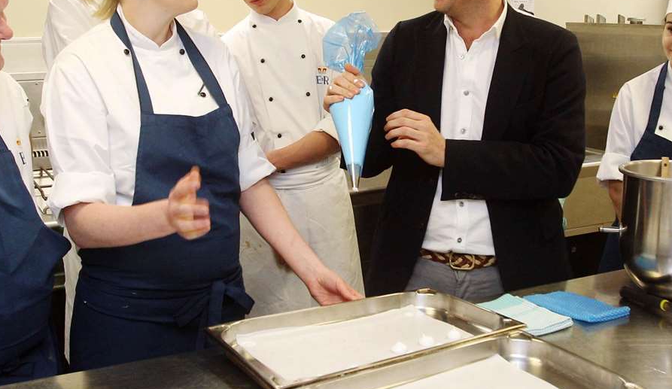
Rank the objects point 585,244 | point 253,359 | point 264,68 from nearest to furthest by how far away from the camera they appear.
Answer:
1. point 253,359
2. point 264,68
3. point 585,244

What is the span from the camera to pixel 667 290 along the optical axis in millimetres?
1995

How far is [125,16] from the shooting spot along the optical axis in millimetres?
2142

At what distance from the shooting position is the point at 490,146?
2.36m

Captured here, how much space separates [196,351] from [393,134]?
2.63 feet

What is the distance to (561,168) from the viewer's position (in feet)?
7.98

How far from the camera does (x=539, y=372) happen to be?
164 cm

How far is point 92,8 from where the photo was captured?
11.5 feet

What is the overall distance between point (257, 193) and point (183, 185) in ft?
1.97

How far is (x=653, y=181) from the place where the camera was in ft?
6.30

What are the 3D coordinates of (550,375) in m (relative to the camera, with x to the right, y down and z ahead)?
(0.42, 0.36, 1.62)

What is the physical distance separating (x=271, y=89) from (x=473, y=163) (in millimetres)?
1449

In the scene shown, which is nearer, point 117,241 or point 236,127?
point 117,241

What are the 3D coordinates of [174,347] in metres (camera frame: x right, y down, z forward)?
(-0.40, 0.38, 2.10)

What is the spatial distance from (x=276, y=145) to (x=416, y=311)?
5.80 ft

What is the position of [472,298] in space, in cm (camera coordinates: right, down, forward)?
(41, 31, 250)

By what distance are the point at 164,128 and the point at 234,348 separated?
0.65 m

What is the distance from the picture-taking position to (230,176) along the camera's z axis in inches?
86.0

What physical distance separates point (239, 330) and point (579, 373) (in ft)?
2.32

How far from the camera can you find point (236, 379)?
1617mm

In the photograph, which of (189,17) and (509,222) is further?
(189,17)

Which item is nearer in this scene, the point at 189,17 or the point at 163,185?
the point at 163,185

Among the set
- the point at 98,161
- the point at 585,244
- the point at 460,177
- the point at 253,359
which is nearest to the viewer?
the point at 253,359
